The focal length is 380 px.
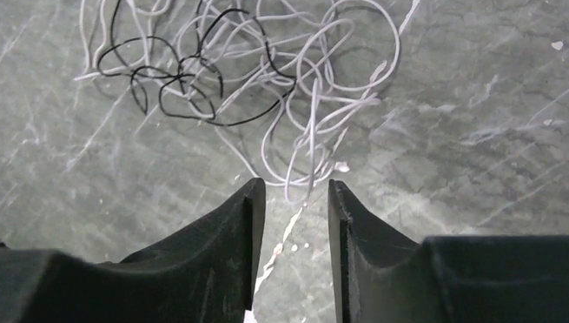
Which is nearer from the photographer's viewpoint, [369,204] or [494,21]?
[494,21]

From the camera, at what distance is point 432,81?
18.9 cm

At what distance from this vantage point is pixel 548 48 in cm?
16.3

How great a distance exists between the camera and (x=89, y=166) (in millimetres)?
319

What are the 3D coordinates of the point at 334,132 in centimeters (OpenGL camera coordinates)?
(2.9, 1.7, -21.7)

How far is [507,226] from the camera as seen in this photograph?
179mm

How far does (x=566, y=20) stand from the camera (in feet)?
0.520

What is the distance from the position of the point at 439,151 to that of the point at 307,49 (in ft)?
0.310

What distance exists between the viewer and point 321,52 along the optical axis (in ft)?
0.707

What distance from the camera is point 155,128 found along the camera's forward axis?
281 millimetres

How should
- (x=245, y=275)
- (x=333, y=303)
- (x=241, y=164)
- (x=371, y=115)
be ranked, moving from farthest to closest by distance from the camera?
(x=241, y=164), (x=333, y=303), (x=371, y=115), (x=245, y=275)

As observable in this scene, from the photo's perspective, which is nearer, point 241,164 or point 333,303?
point 333,303

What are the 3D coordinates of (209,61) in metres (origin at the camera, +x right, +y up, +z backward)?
(-0.049, 0.067, -0.252)

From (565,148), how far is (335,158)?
114mm

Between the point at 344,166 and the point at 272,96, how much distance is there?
63 mm

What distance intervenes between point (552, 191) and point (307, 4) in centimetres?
16.2

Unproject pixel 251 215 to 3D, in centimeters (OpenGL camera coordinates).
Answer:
(-1.0, -1.6, -11.4)

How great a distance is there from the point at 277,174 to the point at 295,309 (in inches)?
3.36

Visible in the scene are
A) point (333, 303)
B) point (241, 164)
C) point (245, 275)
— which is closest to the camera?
point (245, 275)

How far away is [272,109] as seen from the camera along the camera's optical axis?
23.4 cm

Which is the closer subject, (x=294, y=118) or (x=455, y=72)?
(x=455, y=72)

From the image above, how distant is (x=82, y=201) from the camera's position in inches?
12.85

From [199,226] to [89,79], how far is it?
0.263m
